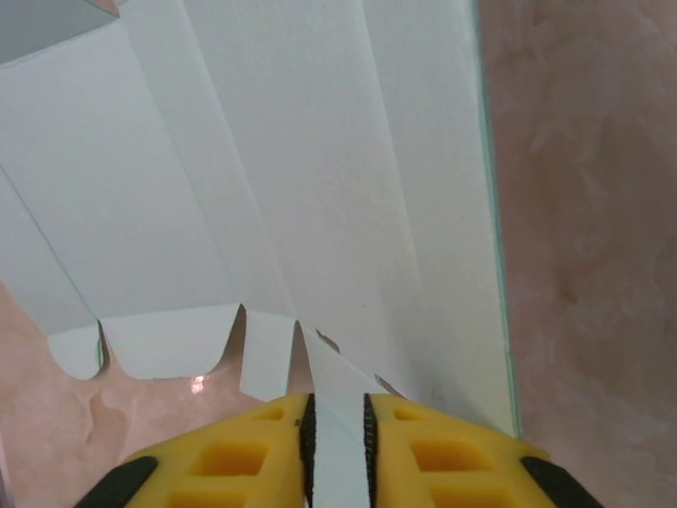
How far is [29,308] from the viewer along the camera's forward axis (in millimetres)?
255

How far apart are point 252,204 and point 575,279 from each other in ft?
0.583

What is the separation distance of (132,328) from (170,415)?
5.8 centimetres

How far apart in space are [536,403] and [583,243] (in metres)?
0.092

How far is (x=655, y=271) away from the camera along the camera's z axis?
0.222 metres

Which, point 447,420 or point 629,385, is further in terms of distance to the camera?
point 629,385

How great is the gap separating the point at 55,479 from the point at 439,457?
0.293 m

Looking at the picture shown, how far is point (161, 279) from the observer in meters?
0.226

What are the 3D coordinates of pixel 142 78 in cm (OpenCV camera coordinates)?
(-8.7, -7.9, 18.2)

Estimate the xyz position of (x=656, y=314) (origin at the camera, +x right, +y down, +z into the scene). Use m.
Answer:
(0.172, 0.031, 0.223)

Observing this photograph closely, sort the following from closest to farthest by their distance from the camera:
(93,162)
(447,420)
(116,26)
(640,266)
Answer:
1. (447,420)
2. (116,26)
3. (93,162)
4. (640,266)

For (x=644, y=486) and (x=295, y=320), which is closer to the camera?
(x=295, y=320)

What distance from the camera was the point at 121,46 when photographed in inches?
6.97

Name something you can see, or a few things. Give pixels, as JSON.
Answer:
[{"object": "box", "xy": [317, 159]}]

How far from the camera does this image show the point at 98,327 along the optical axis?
0.826 feet

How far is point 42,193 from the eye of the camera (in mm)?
215

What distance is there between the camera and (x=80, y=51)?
18.0 centimetres

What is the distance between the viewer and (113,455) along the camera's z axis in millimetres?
256
